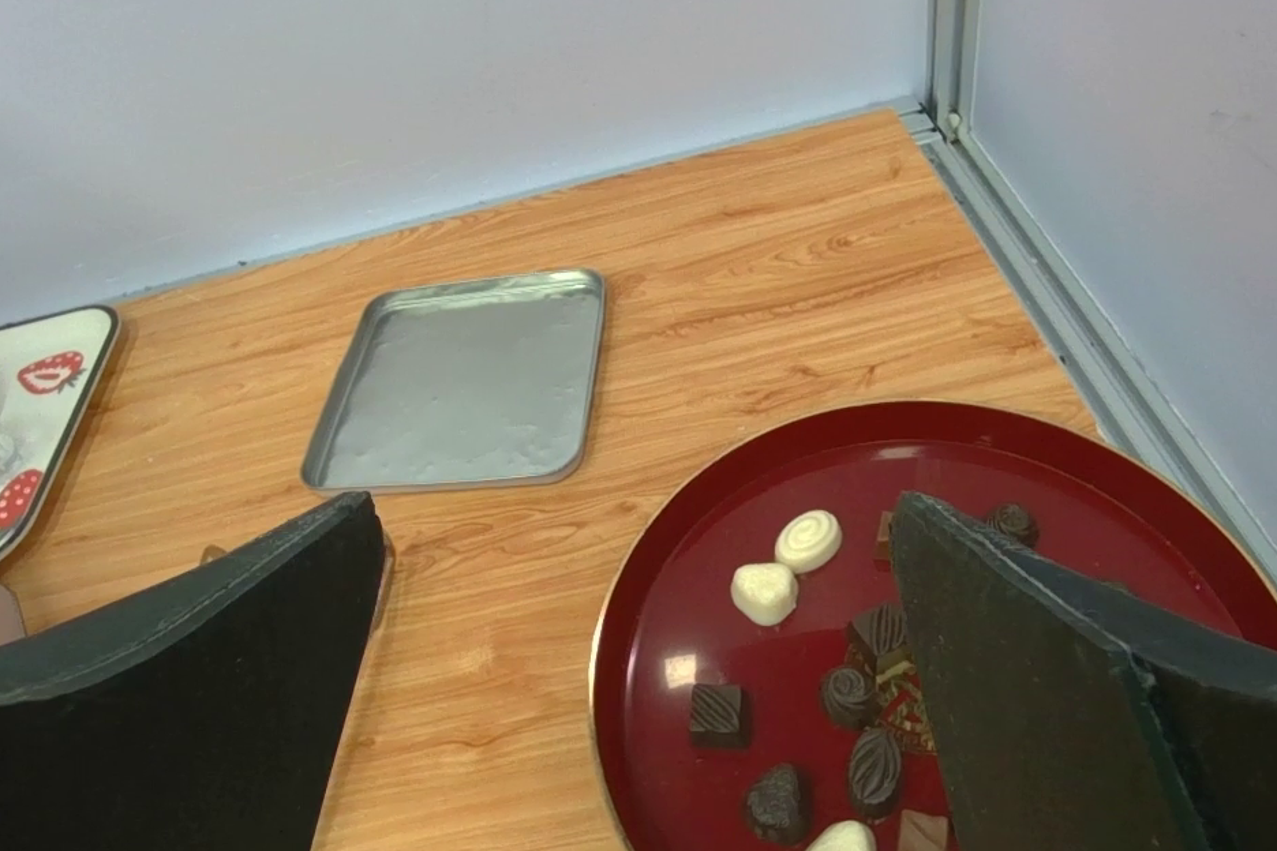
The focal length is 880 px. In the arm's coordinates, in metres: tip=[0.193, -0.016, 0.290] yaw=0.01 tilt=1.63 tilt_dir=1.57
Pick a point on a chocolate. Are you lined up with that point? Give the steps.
Chocolate: pixel (718, 716)
Where the gripper would land if lowered straight down: below the picture
Gap right in the picture ≈ -0.015 m
Gap up in the picture ≈ 0.080 m
Picture right, in the arm's axes = (cos(yaw), sin(yaw)) = (cos(0.01), sin(0.01)) = (1.000, 0.010)
Picture up, in the arm's axes = (-sin(yaw), cos(yaw)) = (-0.010, 1.000)
Move = gap right × picture right + gap up × picture up = -0.015 × (1.000, 0.010) + 0.080 × (-0.010, 1.000) = (-0.016, 0.080) m
Target = tip + move = (0.193, -0.016) + (-0.016, 0.080) = (0.177, 0.064) m
Length of the move = √((-0.016)² + 0.080²) = 0.082 m
Lined up (within 0.02 m)? 0.082 ≥ 0.02, so no
